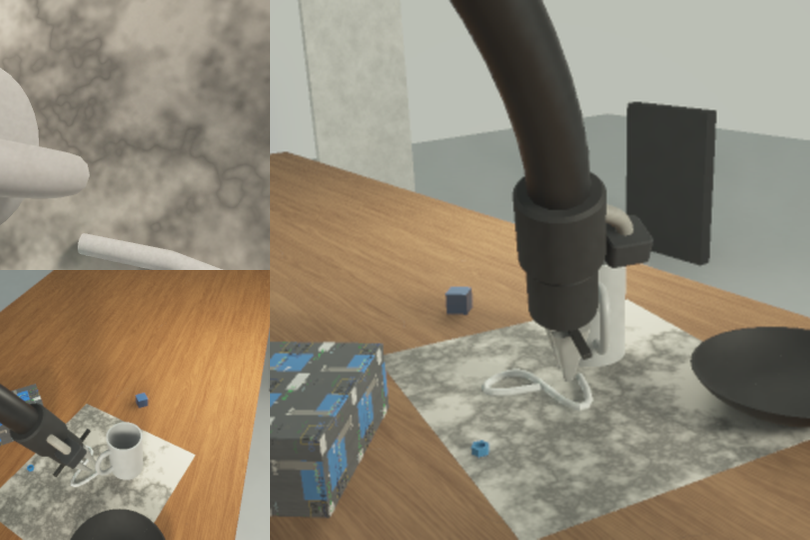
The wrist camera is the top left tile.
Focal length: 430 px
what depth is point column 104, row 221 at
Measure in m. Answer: Around 0.138 m
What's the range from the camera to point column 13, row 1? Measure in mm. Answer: Around 157 mm
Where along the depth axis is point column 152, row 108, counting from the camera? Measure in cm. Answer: Around 13.9 cm
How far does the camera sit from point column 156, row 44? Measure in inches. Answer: Around 5.6 in
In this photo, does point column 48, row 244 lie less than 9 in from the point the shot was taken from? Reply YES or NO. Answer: YES
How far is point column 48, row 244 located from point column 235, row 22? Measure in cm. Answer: Around 9.2 cm
